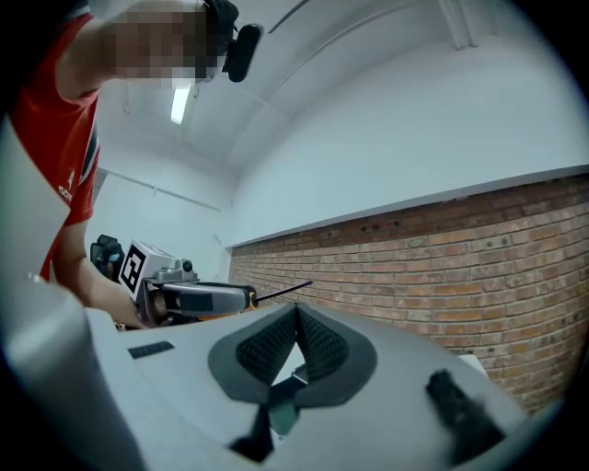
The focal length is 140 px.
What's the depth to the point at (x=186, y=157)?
Approximately 224 cm

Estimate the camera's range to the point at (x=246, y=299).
Approximately 15 cm

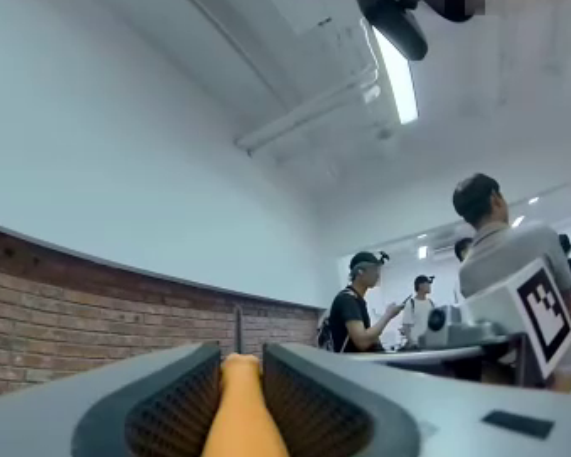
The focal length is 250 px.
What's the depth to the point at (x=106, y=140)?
Approximately 110 cm

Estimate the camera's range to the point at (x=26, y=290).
Approximately 70 cm

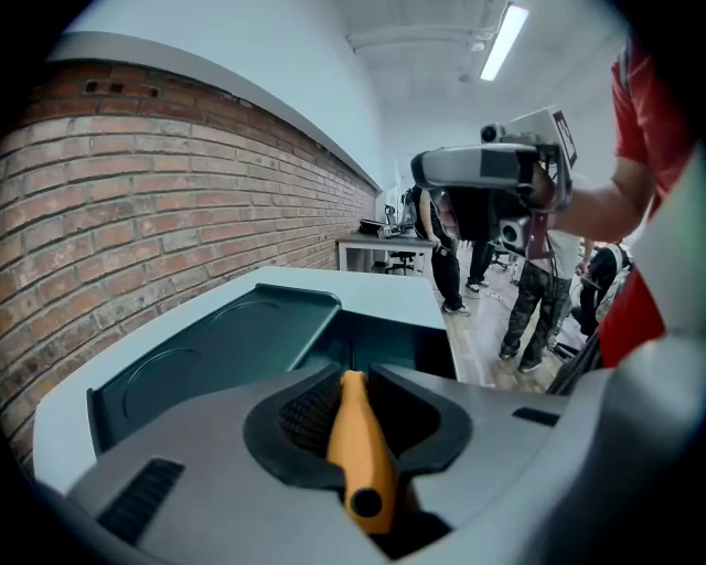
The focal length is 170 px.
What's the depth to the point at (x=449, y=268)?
Approximately 150 cm

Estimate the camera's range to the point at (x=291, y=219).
Approximately 87 cm

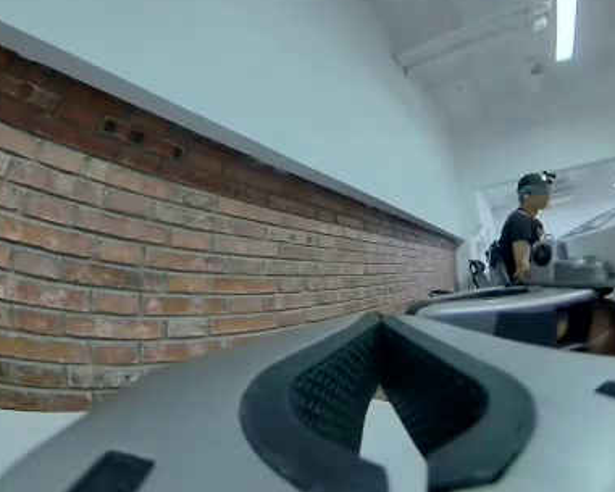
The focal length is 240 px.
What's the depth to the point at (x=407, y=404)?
Approximately 9 cm

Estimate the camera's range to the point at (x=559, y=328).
Approximately 9 cm

